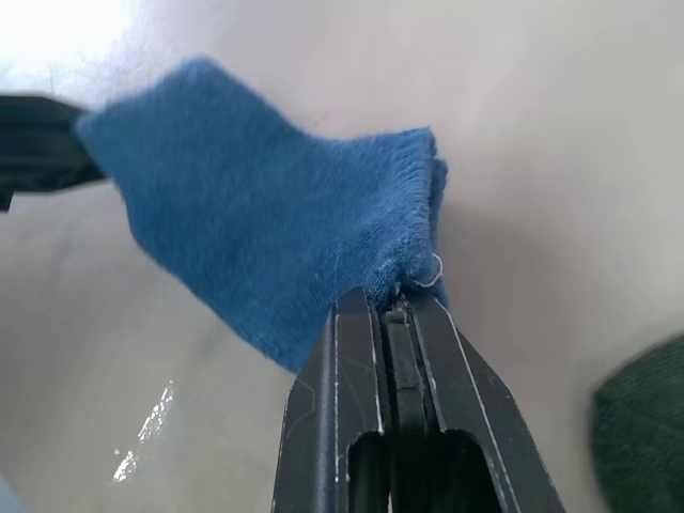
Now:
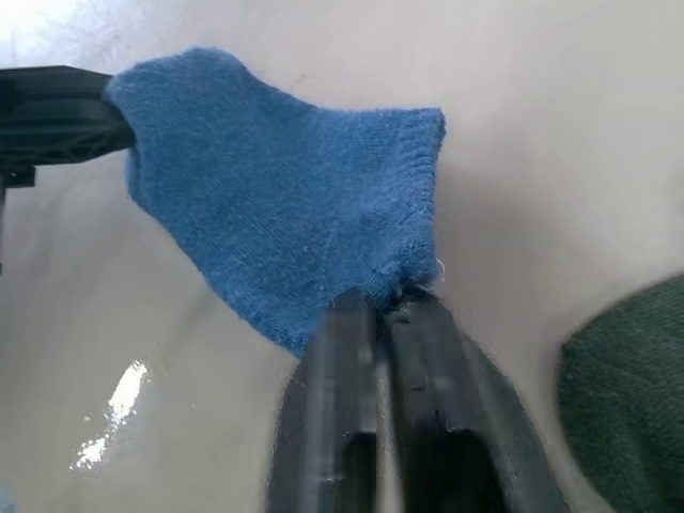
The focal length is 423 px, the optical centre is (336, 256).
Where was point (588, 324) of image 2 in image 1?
[621, 372]
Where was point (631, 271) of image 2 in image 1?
[665, 318]
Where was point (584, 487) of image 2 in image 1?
out of view
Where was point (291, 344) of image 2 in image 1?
hidden
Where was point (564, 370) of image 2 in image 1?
[597, 419]
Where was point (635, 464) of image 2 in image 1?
out of view
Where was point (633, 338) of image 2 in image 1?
[669, 389]
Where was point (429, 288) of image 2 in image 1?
on the gripper
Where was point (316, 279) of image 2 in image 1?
hidden
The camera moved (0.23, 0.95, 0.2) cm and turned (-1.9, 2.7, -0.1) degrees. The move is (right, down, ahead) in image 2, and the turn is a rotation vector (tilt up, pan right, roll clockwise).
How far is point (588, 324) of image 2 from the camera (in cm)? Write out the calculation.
In image 1: (621, 372)
Lens distortion: small
Without the rotation = (621, 372) rotated by (1.9, -2.7, 0.1) degrees = (591, 354)
Parallax in y = 354 − 324 = 30 px
Pixels from centre = 354 − 256 = 98 px
Depth = (focal length × move down − pixels from centre × move ahead) ÷ parallax = (423 × 0.95 − 98 × 0.2) ÷ 30 = (401.85 − 19.6) ÷ 30 = 382.25 ÷ 30 = 12.7 cm
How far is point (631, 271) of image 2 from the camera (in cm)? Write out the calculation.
In image 1: (665, 318)
Lens distortion: small
Without the rotation = (665, 318) rotated by (1.9, -2.7, 0.1) degrees = (633, 302)
Parallax in y = 302 − 271 = 31 px
Pixels from centre = 302 − 256 = 46 px
Depth = (focal length × move down − pixels from centre × move ahead) ÷ parallax = (423 × 0.95 − 46 × 0.2) ÷ 31 = (401.85 − 9.2) ÷ 31 = 392.65 ÷ 31 = 12.7 cm
